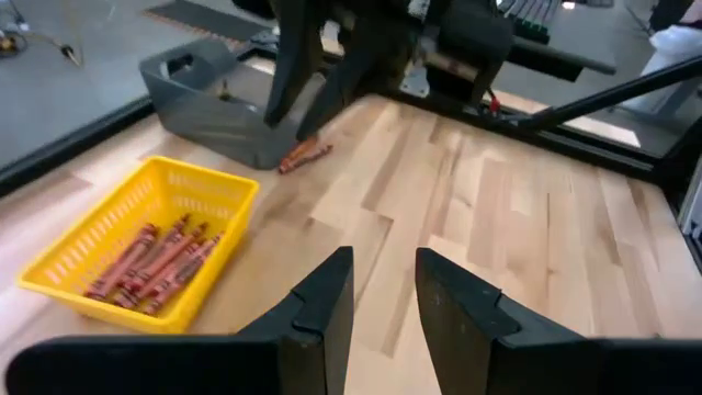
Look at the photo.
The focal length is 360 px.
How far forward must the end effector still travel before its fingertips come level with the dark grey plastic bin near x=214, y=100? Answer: 12.0 inches forward.
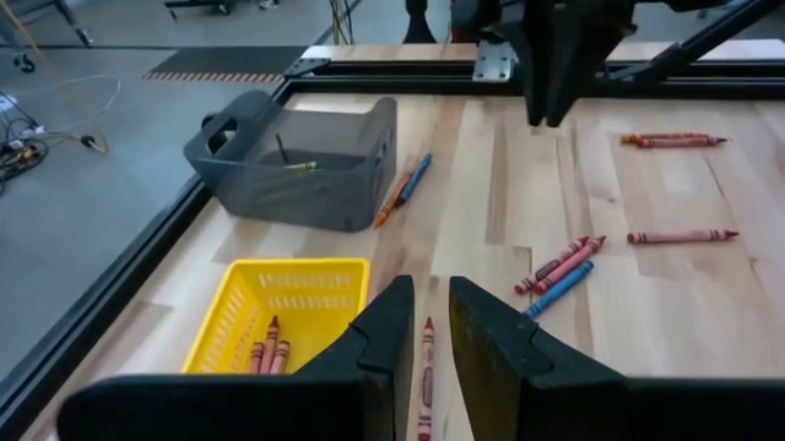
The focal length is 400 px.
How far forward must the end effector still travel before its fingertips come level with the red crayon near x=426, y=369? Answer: 5.5 inches forward.
